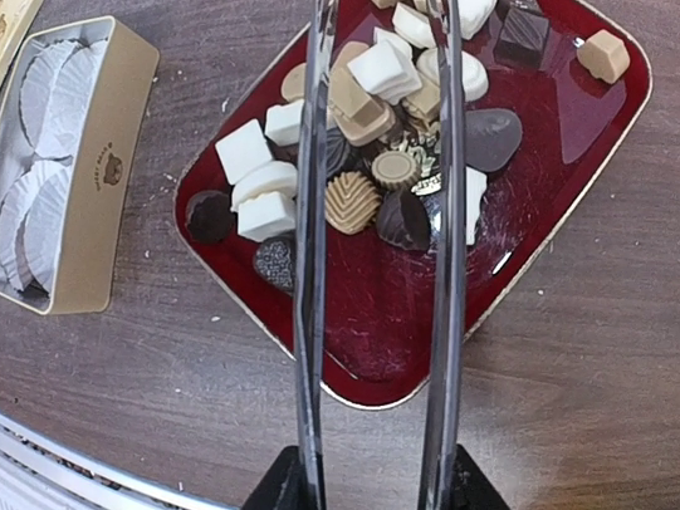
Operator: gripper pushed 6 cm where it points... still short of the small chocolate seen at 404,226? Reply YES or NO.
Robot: YES
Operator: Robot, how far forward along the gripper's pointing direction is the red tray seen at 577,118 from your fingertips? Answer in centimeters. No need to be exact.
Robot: To be level with the red tray seen at 577,118, the gripper must still advance 14 cm.
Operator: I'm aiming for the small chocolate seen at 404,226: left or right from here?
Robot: Relative to my fingers, the small chocolate seen at 404,226 is on my right.
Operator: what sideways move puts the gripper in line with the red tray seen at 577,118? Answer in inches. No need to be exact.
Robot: The side-to-side move that centers the gripper on the red tray seen at 577,118 is 4 in to the right.
